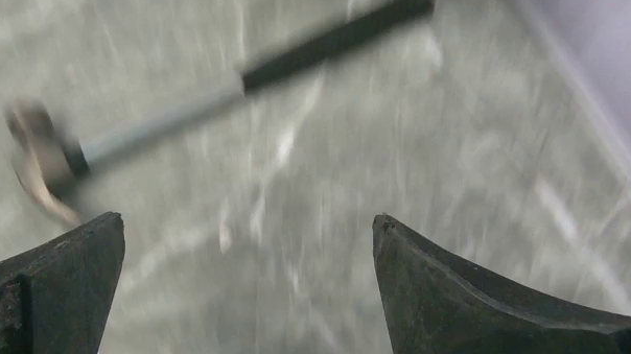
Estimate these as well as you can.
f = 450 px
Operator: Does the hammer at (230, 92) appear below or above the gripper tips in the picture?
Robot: Above.
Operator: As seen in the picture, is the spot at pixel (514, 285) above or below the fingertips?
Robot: Below.
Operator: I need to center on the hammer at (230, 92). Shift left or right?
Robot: Left.
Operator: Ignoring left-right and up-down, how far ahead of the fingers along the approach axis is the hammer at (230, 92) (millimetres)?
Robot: 105 mm.
